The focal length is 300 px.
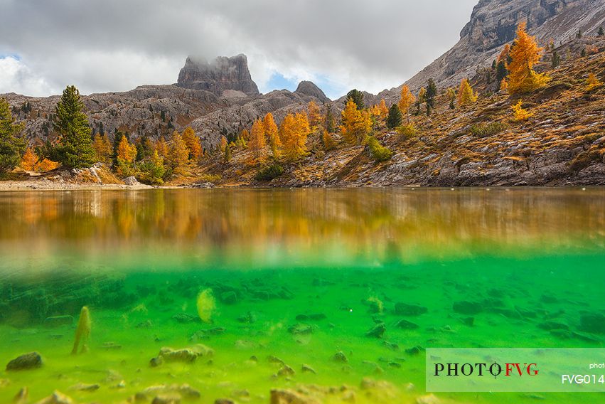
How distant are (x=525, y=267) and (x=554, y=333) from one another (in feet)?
10.2

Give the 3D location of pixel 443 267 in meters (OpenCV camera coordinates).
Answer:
(3.28, 1.52, 7.00)

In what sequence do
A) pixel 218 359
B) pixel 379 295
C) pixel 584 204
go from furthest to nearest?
pixel 584 204 > pixel 379 295 > pixel 218 359

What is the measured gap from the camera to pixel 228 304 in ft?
16.9

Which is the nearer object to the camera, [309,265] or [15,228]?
[309,265]

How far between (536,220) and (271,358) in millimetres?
13345

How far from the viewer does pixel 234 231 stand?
37.7 feet

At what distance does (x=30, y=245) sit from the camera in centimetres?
873

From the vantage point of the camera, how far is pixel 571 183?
3682 centimetres

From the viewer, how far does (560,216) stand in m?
13.3

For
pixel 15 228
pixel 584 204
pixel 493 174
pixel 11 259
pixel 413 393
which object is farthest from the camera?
pixel 493 174

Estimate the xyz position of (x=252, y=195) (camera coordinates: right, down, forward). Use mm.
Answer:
(-6716, -861, 38654)

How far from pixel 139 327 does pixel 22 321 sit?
6.04 feet

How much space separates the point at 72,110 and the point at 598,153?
8735 cm

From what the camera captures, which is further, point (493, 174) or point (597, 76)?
point (597, 76)

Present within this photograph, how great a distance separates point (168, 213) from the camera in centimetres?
1774

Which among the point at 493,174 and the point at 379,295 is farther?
the point at 493,174

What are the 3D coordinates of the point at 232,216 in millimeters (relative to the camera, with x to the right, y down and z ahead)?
(-3806, 801, 15885)

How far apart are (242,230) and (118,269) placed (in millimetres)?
5191

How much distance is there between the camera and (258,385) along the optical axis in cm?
299

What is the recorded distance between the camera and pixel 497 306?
4975 mm

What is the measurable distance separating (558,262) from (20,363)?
9.89 meters

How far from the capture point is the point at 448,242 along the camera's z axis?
920 cm
